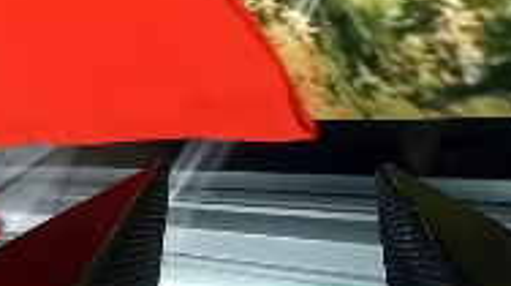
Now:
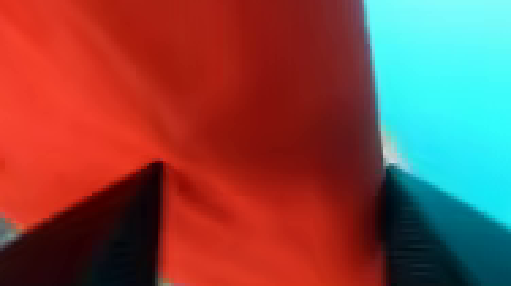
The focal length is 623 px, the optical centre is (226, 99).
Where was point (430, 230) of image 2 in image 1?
on the gripper
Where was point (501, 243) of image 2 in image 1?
on the gripper
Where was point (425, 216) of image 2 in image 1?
on the gripper
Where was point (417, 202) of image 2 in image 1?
on the gripper
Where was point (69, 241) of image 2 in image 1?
on the gripper
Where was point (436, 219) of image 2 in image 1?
on the gripper
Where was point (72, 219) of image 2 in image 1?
on the gripper
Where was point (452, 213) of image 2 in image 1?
on the gripper
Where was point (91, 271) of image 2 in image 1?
on the gripper
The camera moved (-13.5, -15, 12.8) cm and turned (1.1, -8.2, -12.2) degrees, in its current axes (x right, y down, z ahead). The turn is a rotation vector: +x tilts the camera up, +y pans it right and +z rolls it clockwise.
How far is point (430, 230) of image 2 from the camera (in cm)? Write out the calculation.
Match in image 1: it moves with the camera, so can't triangulate
Estimated depth ≈ 12.4 cm
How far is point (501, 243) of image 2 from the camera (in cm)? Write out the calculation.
Match in image 1: it moves with the camera, so can't triangulate
Estimated depth ≈ 11.3 cm
